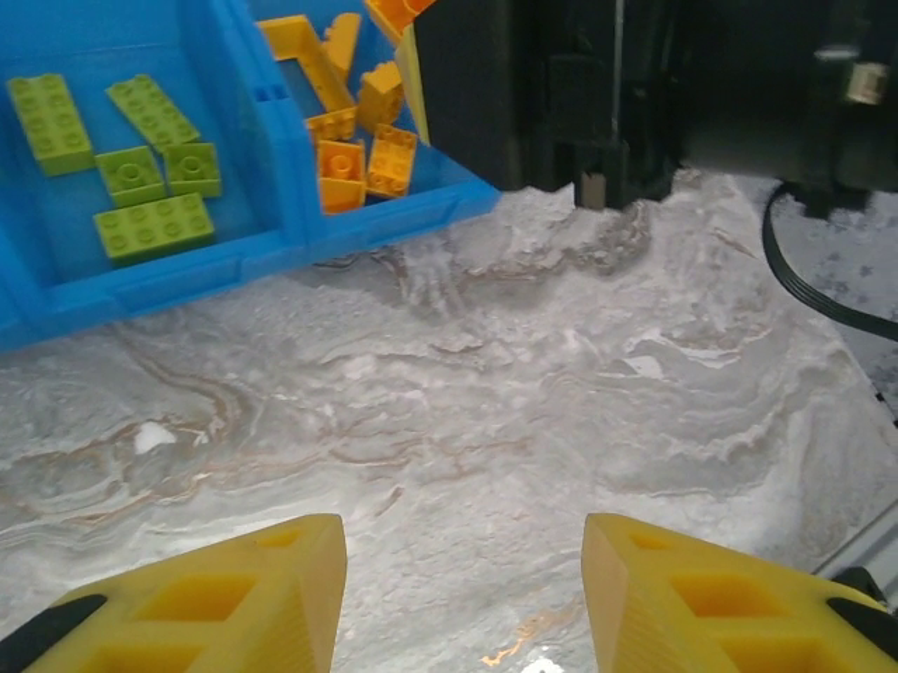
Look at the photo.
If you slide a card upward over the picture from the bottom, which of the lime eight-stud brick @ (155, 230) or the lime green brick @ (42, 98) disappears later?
The lime green brick.
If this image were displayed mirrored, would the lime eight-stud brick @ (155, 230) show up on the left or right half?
Right.
